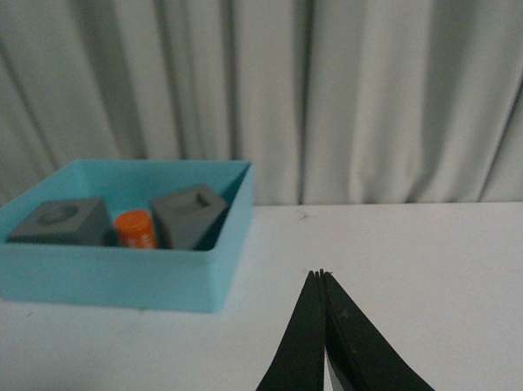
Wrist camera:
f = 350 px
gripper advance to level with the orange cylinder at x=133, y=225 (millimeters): 294
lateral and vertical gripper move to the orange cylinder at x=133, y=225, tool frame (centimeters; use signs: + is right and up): -19.3, -18.1
